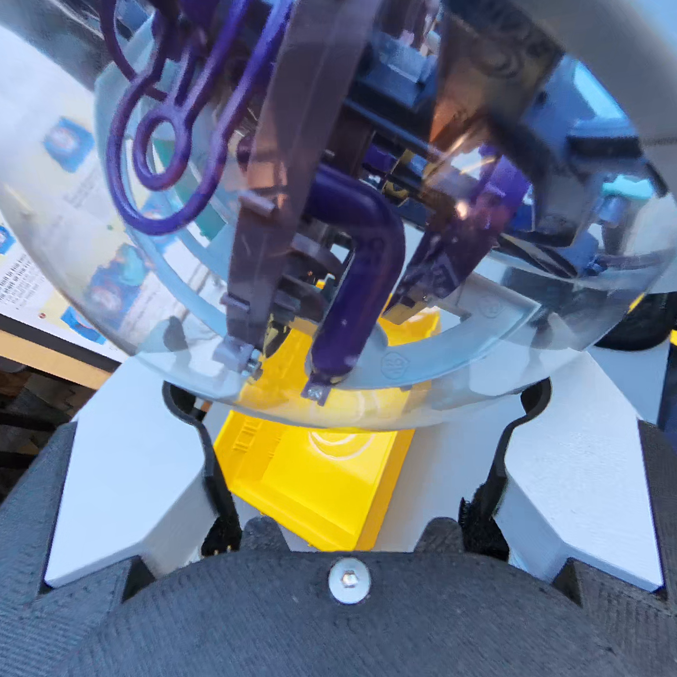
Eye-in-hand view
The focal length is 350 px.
What margin of depth does the yellow bin near [317, 483] have over the maze ball near [349, 150], in centimetres? Spell it out.
Forty-three centimetres.

Quick one: the point at [561, 37] or the point at [83, 361], which is farther out from the camera?
The point at [83, 361].

By what amount is the point at [627, 337] deeper than the point at [518, 563], in centimetres? Spell it out.
Thirty centimetres.

Let me know the depth of the point at [433, 207]. Answer in centimetres. Spell it out.
Five centimetres.

